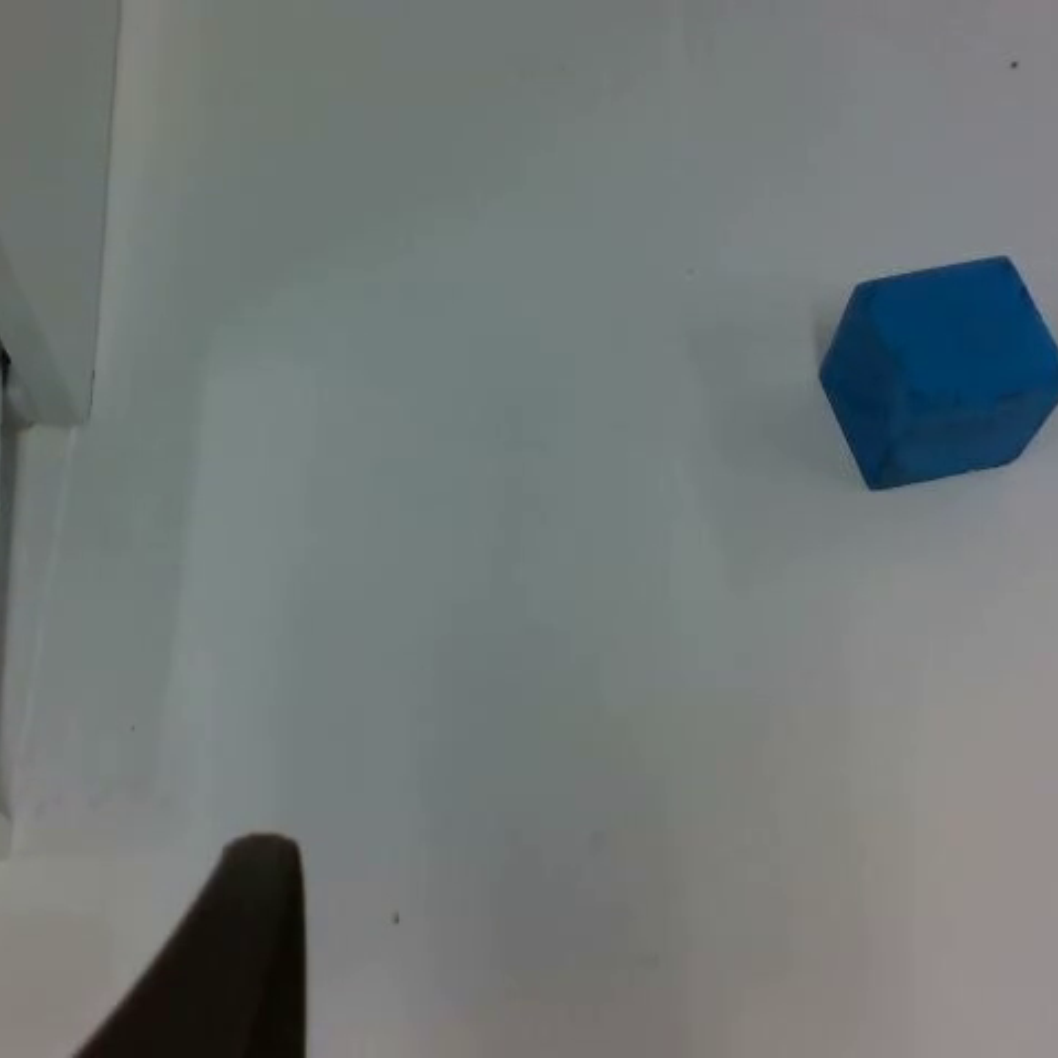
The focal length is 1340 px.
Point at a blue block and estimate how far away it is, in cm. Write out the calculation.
Pixel: (942, 371)
Edges: (922, 268), (966, 473)
Size in the image = √((966 − 922)² + (473 − 268)²) = 210 px
True size ≈ 6.9 cm
Distance from the camera = focal length × true size / size in the image = 1340 × 6.9 / 210 = 44.0 cm
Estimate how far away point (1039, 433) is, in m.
0.452
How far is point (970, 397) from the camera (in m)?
0.401
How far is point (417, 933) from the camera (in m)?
0.389
